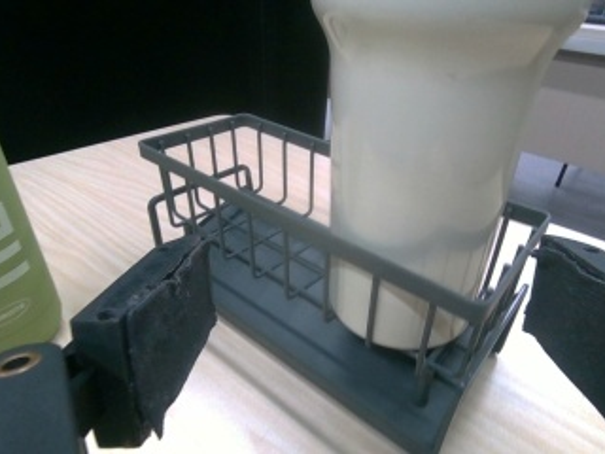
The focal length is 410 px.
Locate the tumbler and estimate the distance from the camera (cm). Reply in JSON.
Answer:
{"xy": [445, 171], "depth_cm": 14.5}

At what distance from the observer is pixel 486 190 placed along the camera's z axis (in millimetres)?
152

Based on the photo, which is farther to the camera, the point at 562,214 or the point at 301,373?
the point at 562,214

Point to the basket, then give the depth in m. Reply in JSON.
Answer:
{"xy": [246, 150], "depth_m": 0.537}

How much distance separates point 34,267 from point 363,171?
0.640 ft

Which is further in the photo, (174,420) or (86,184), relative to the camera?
(86,184)

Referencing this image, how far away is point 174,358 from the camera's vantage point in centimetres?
7.9

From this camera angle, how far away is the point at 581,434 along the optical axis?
207 millimetres

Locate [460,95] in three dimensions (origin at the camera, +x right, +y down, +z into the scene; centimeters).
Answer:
(5.1, -4.3, 13.0)

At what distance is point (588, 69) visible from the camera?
1.268m

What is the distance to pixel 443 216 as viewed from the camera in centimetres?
15.4

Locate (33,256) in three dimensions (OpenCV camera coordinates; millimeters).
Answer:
(-148, 16, 238)

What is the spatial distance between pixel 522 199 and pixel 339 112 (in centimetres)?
198.6

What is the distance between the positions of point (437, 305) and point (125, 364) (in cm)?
11.7

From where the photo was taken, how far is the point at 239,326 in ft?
0.879

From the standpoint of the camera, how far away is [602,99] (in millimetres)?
1283

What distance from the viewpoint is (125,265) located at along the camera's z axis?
0.329 meters

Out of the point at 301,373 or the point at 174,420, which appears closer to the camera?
the point at 174,420

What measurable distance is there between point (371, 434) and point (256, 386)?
6.8cm
